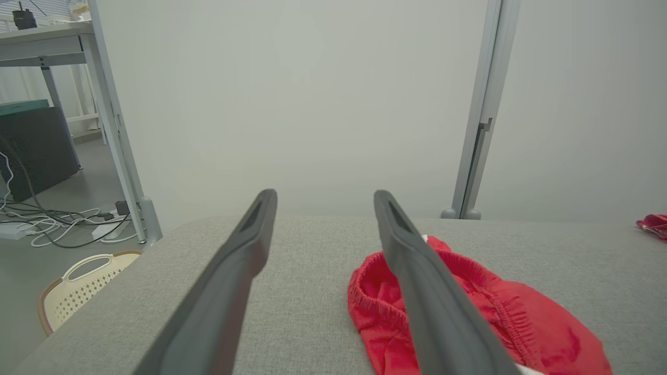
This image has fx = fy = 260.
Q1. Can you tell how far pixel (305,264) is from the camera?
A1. ~34.5 cm.

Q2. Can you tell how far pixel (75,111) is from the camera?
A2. ~296.9 cm.

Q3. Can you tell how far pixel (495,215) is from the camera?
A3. ~75.4 cm.

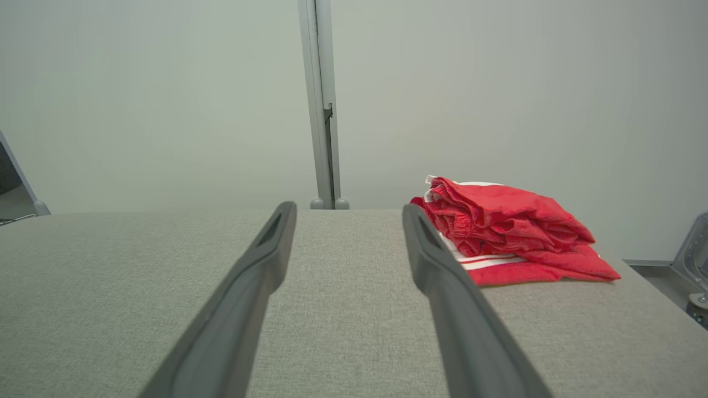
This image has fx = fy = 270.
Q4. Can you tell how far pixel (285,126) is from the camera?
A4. ~69.5 cm.

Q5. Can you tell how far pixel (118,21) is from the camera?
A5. ~62.1 cm.

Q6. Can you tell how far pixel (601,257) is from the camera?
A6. ~33.7 cm.

